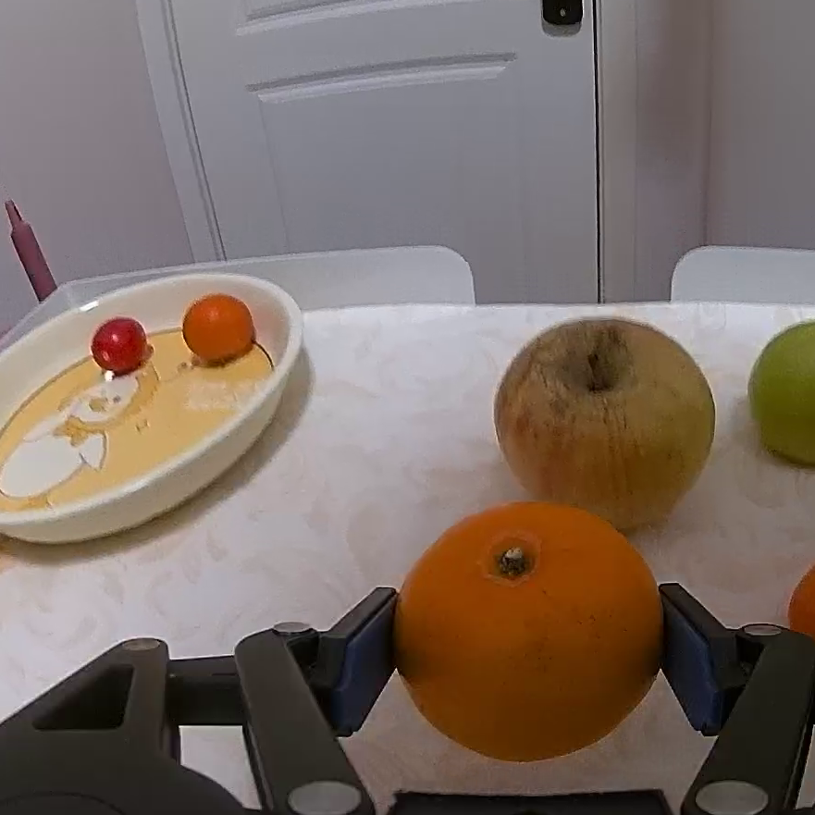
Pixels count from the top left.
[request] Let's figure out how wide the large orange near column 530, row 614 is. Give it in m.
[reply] 0.050 m
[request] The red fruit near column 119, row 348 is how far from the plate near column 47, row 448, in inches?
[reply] 2.6 in
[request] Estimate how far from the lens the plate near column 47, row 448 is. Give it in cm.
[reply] 28.7 cm
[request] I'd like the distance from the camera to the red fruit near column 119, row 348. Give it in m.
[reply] 0.321 m
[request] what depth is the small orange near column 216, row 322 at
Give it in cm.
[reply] 31.7 cm
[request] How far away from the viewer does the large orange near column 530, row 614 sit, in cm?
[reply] 11.7 cm
